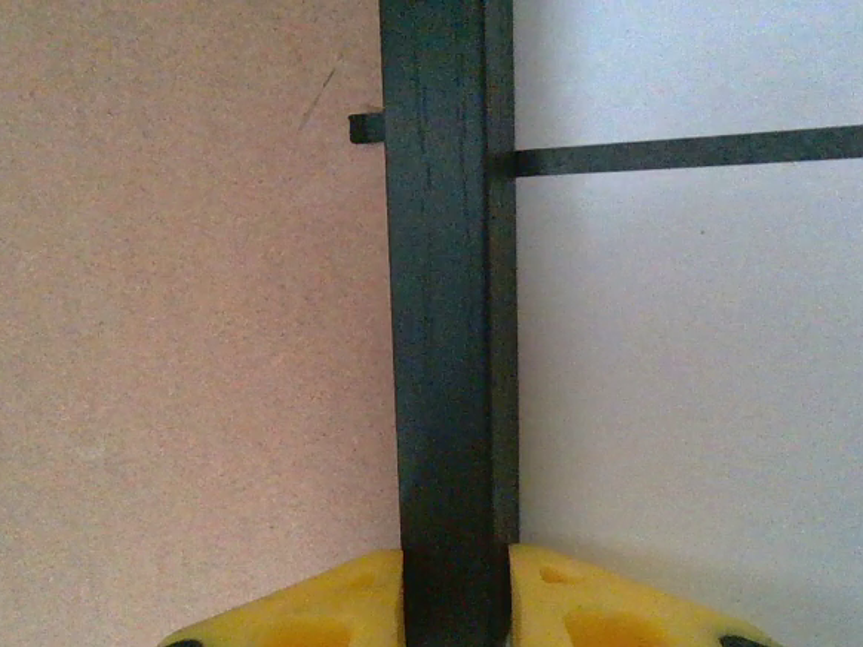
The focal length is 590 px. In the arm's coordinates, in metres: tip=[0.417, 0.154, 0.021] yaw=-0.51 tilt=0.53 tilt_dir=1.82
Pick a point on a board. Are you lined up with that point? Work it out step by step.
Board: pixel (178, 297)
Going straight down, the gripper lands at: (457, 578)
Gap right in the image ≈ -0.056 m
Gap up in the image ≈ 0.047 m
Image right, in the arm's axes = (cos(yaw), sin(yaw)) = (cos(-0.51), sin(-0.51)) = (0.873, -0.488)
Image up, in the arm's axes = (-sin(yaw), cos(yaw)) = (0.488, 0.873)
Move = gap right · image right + gap up · image up = -0.056 · (0.873, -0.488) + 0.047 · (0.488, 0.873) = (-0.026, 0.068) m
Goal = tip + move = (0.417, 0.154) + (-0.026, 0.068) = (0.391, 0.222) m
Distance to move = √((-0.026)² + 0.068²) = 0.073 m
Lined up (within 0.02 m)? 0.073 ≥ 0.02, so no
